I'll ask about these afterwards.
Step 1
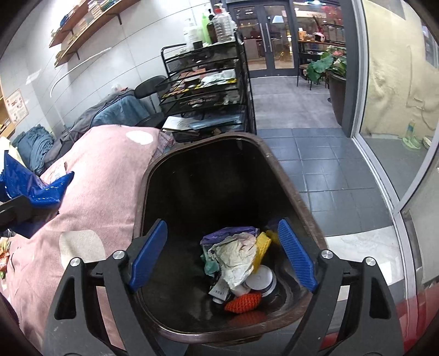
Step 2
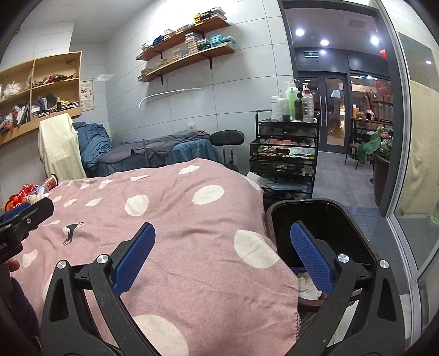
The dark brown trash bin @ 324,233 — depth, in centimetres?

40.1 cm

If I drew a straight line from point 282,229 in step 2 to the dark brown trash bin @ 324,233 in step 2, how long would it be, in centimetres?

12.8 cm

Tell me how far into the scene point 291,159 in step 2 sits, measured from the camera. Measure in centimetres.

73.3 cm

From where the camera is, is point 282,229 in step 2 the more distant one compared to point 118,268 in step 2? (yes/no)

yes

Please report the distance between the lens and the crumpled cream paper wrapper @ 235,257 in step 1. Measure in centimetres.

34.3 cm

